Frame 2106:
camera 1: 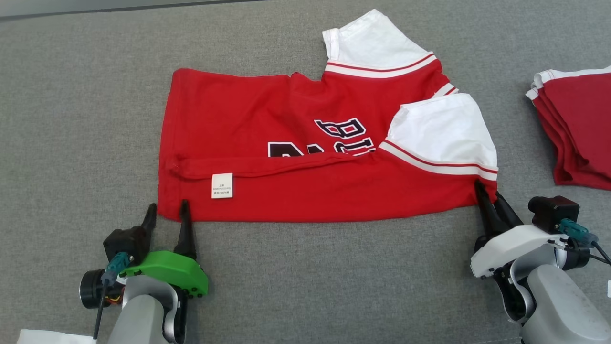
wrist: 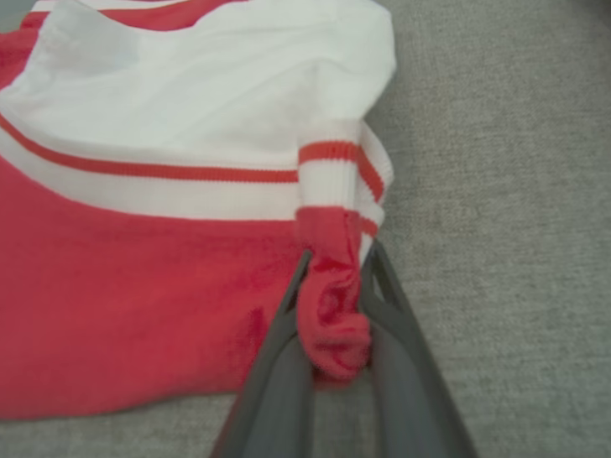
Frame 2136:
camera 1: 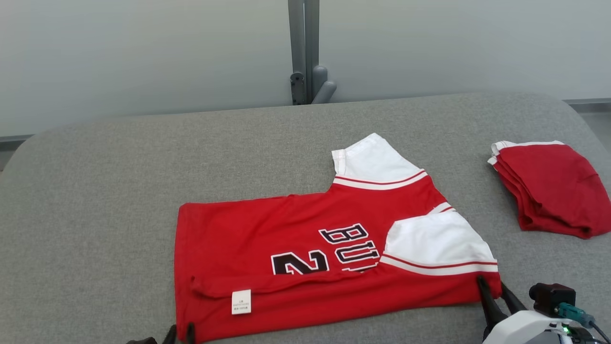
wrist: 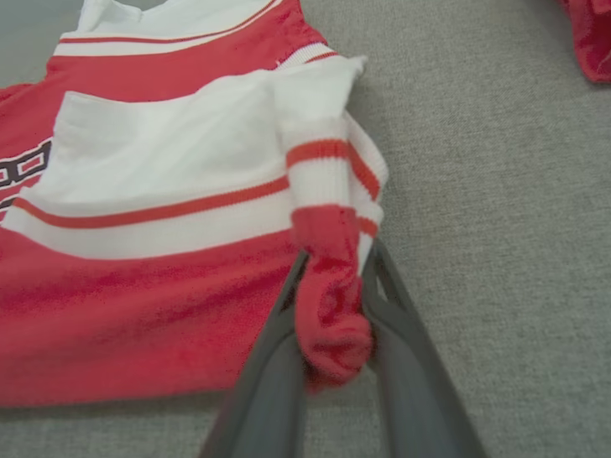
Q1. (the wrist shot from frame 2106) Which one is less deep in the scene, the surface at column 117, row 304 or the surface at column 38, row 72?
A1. The surface at column 117, row 304

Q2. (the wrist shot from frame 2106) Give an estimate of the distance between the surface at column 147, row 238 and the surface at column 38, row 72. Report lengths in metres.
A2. 0.089m

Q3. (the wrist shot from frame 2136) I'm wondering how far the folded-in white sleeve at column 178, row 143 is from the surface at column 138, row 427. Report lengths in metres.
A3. 0.103m

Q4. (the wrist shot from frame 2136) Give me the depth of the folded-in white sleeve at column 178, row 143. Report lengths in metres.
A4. 0.169m

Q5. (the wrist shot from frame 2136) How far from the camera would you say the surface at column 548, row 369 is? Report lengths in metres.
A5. 0.111m

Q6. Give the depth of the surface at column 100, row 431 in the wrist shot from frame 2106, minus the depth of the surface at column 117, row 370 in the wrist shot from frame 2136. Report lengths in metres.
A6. -0.034m

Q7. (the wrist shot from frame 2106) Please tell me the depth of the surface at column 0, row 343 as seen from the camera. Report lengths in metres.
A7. 0.113m

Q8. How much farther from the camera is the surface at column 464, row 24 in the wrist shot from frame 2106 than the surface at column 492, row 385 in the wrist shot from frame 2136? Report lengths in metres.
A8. 0.047m

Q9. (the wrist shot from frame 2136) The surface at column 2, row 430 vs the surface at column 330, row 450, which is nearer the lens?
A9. The surface at column 330, row 450

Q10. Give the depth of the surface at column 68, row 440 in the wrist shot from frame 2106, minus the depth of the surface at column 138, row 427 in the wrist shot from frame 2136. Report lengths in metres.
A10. -0.031m

